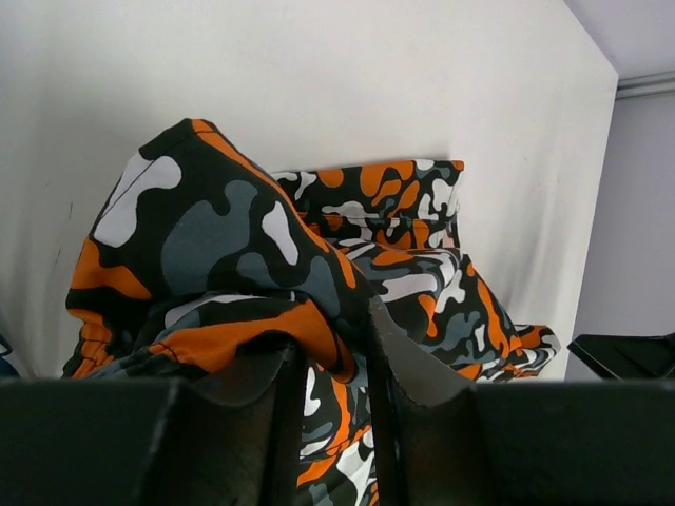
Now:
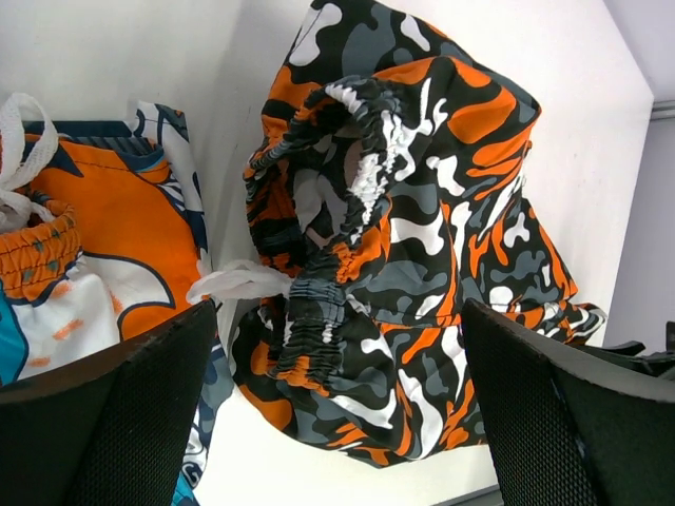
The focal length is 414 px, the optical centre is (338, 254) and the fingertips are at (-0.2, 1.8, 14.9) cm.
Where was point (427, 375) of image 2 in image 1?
[314, 502]
